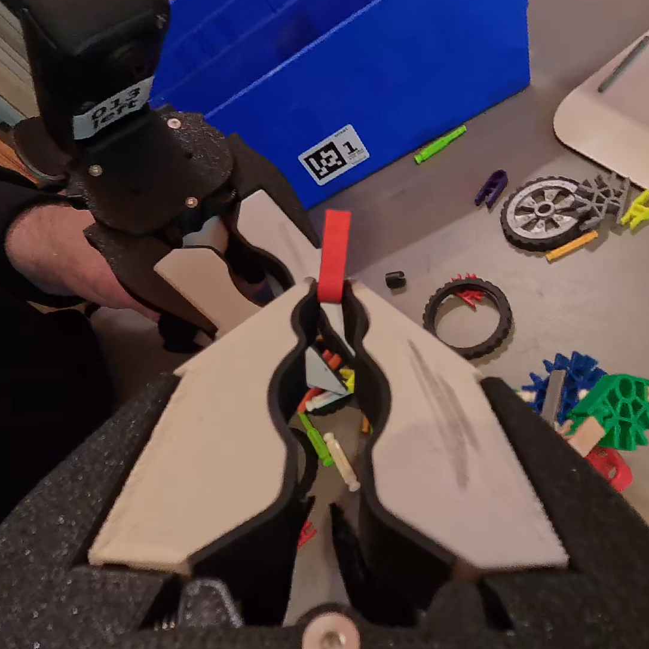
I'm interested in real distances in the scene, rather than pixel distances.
Measured point to point, the point at (x=499, y=89) and the point at (x=383, y=415) are 28.9 centimeters apart.
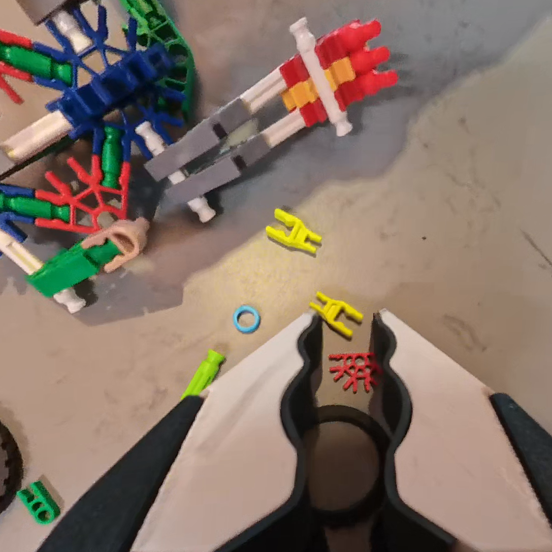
Measured point to point, the point at (x=524, y=472) and the point at (x=94, y=214) are 14.1 centimeters apart.
